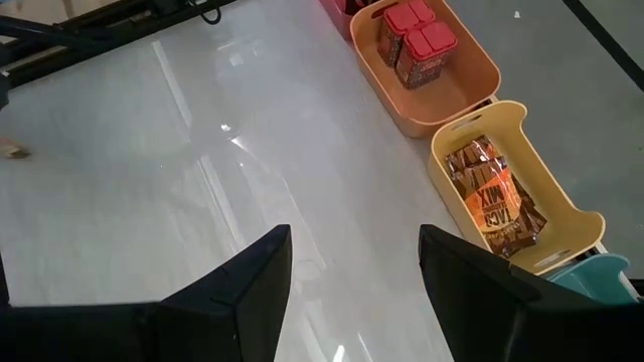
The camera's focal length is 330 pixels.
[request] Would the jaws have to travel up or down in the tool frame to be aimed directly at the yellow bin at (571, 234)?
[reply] down
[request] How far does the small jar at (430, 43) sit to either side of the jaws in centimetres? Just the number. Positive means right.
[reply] +13.1
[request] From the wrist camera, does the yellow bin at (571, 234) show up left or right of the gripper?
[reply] right
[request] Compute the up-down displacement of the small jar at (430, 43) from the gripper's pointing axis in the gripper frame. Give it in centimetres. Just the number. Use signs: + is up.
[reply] +7.6
